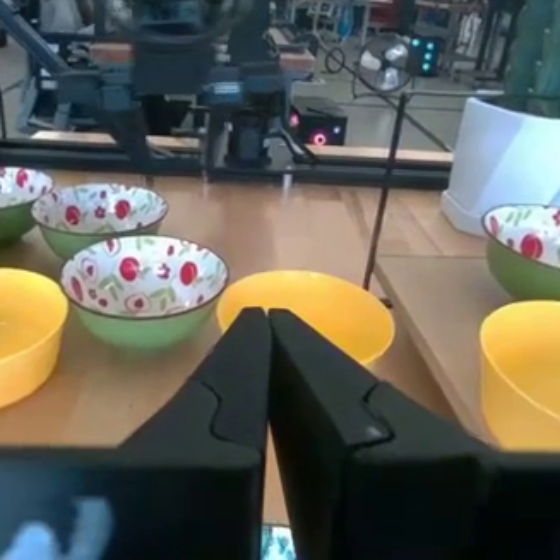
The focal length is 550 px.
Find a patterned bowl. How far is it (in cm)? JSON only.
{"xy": [142, 283], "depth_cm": 44.8}
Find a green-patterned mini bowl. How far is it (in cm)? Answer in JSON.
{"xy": [86, 214], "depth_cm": 54.7}
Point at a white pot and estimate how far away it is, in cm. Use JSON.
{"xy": [519, 151], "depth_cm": 55.6}
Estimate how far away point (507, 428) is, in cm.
28.0
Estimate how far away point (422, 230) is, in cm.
62.4
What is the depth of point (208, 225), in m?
0.62
